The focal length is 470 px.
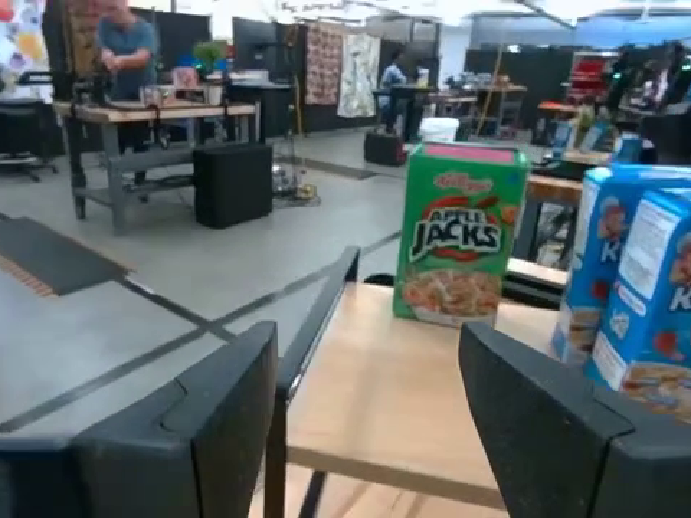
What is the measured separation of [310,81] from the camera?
536.1 centimetres

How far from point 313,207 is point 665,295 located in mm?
3945

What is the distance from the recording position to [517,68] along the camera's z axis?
531.1 cm

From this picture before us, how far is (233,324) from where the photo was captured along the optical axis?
219.5 centimetres

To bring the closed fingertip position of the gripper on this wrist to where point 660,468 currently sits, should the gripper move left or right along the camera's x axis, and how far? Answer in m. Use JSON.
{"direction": "right", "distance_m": 0.028}

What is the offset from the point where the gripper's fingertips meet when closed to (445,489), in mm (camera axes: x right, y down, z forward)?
(39, 87, 106)

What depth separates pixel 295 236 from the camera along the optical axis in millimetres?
3404

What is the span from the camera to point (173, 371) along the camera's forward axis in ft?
5.974

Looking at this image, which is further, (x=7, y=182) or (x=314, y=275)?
(x=7, y=182)

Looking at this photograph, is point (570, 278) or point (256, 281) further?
point (256, 281)

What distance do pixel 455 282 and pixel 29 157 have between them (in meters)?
4.925

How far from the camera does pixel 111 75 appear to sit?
3.200 m

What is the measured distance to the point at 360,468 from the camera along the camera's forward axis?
22.1 cm

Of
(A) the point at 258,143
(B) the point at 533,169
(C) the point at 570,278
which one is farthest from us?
(A) the point at 258,143

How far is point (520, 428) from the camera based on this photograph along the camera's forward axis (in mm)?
80

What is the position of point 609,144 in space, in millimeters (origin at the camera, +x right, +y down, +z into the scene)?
(1058, -459, 1892)

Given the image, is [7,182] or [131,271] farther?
[7,182]

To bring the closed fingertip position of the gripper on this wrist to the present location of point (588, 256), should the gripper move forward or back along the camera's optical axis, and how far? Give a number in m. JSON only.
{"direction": "forward", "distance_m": 0.166}

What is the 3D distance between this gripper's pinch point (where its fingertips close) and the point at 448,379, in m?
0.191

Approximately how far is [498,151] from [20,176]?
5.260 m

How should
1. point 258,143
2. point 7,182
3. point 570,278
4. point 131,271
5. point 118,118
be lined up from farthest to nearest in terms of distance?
1. point 7,182
2. point 258,143
3. point 118,118
4. point 131,271
5. point 570,278

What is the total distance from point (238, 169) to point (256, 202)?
317mm

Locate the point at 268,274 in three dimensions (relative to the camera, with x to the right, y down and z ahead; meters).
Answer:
(-0.462, 0.090, 2.769)

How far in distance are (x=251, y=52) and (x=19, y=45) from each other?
197.6 cm

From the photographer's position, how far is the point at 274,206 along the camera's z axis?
402.9 centimetres

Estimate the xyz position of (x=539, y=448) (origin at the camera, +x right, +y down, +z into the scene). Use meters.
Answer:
(0.031, 0.030, 0.074)

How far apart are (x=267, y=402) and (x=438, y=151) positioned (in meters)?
0.249
